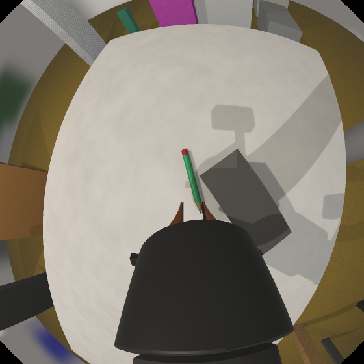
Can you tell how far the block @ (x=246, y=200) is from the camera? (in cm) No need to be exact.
15 cm

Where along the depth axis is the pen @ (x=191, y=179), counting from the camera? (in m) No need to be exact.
0.21 m

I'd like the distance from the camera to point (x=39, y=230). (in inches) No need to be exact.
39 in

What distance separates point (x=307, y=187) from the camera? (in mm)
182 mm

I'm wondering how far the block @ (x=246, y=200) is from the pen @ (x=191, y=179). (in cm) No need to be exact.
9 cm

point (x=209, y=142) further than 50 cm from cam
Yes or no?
No

